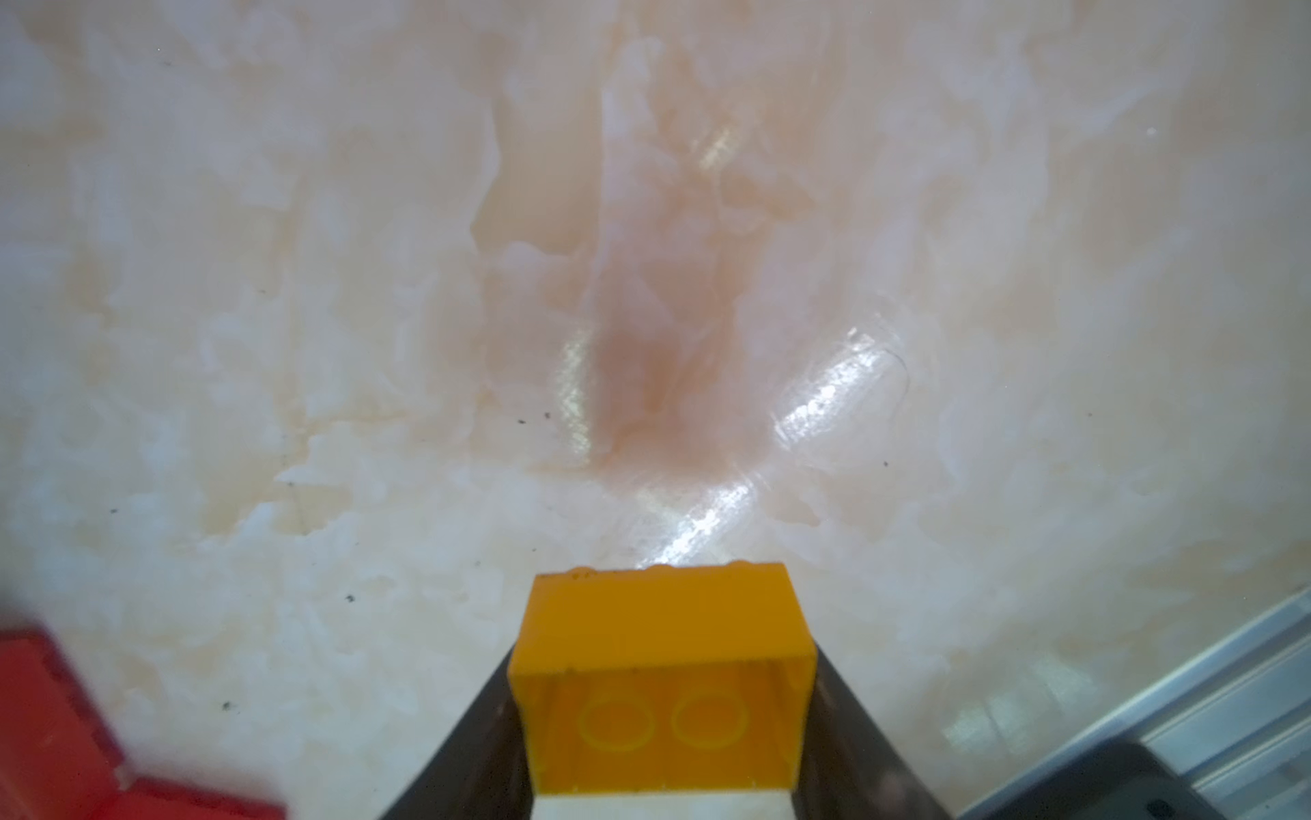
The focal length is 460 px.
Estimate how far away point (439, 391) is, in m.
0.123
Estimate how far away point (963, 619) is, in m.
0.139
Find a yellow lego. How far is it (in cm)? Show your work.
Position in the image: (662, 661)
Edges: (509, 681), (815, 674)
Size in pixels = √((815 − 509)² + (681 − 674)²) = 306 px
Real size ≈ 4.5 cm
Distance from the camera = focal length × real size / size in pixels = 460 × 4.5 / 306 = 6.8 cm
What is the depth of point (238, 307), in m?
0.118
